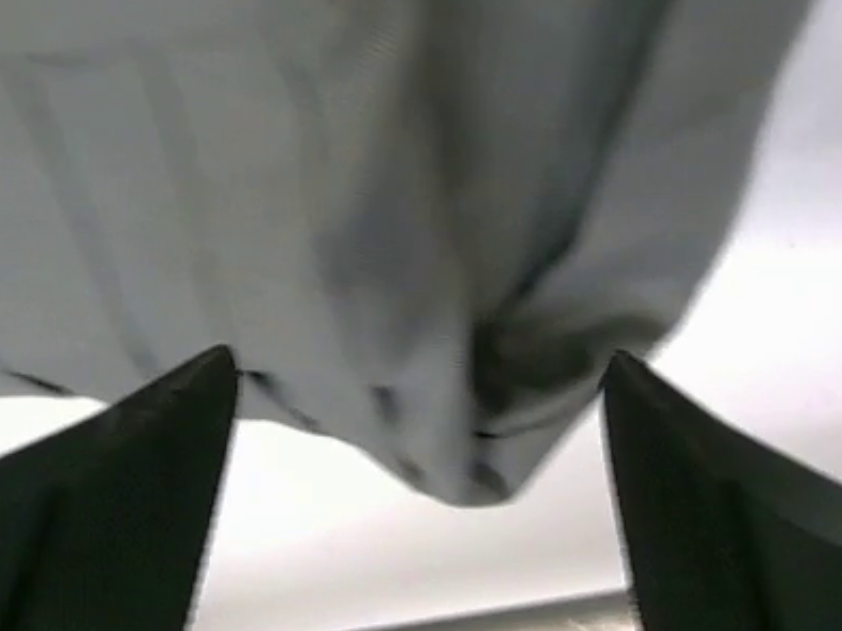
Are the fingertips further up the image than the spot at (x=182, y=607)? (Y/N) Y
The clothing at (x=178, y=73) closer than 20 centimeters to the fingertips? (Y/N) Y
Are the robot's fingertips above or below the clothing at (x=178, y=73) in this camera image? below
